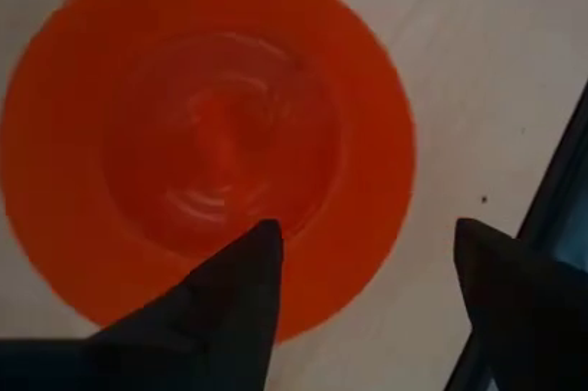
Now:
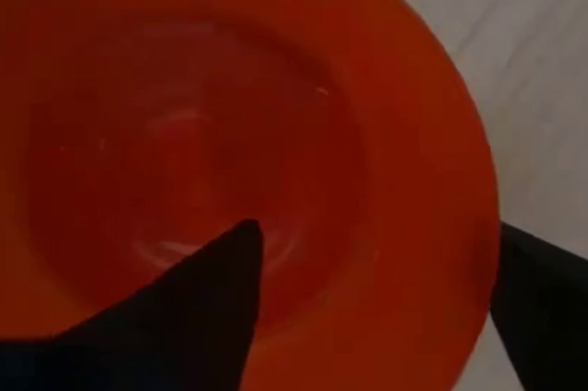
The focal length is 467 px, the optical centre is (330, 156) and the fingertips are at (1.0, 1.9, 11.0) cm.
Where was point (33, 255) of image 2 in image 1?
[115, 196]
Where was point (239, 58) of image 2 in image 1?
[249, 54]
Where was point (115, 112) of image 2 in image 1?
[167, 97]
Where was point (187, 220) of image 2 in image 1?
[216, 166]
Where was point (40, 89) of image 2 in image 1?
[122, 82]
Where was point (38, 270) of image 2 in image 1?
[118, 207]
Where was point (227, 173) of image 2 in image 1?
[242, 136]
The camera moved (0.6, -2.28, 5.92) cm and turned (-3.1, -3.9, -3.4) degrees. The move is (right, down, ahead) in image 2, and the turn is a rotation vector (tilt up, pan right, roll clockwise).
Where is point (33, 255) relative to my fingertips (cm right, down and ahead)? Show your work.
Same point in image 1: (115, 196)
Lens distortion: small
With the camera's turn undone = (115, 196) rotated by (3.1, 3.9, 3.4) degrees = (152, 158)
Disparity in x = 152 − 33 = 119 px
Pixels from centre = 152 − 330 = -178 px
Depth = (focal length × move right − pixels from centre × move ahead) / disparity = (467 × 0.6 − (-178) × 5.92) / 119 = (280.2 − (-1053.76)) / 119 = 1333.96 / 119 = 11.2 cm
Right of the camera = (x − centre x) × depth / focal length = (33 − 330) × 11.2 / 467 = -7.1 cm
Down from the camera = (y − centre y) × depth / focal length = (255 − 156) × 11.2 / 467 = 2.4 cm
From the fingertips = (right, down, depth) − fingertips = (-7.1, 2.4, 11.2) − (1.0, 1.9, 11.0) = (-8.1, 0.5, 0.2) cm
Is that point where the fingertips would close? no
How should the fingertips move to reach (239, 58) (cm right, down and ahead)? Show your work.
Same point in image 1: (249, 54)
Lens distortion: small
With the camera's turn undone = (249, 54) rotated by (3.1, 3.9, 3.4) degrees = (287, 25)
Disparity in x = 287 − 239 = 48 px
Pixels from centre = 287 − 330 = -43 px
Depth = (focal length × move right − pixels from centre × move ahead) / disparity = (467 × 0.6 − (-43) × 5.92) / 48 = (280.2 − (-254.56)) / 48 = 534.76 / 48 = 11.1 cm
Right of the camera = (x − centre x) × depth / focal length = (239 − 330) × 11.1 / 467 = -2.2 cm
Down from the camera = (y − centre y) × depth / focal length = (58 − 156) × 11.1 / 467 = -2.3 cm
From the fingertips = (right, down, depth) − fingertips = (-2.2, -2.3, 11.1) − (1.0, 1.9, 11.0) = (-3.2, -4.2, 0.1) cm
Is that point where the fingertips would close? no
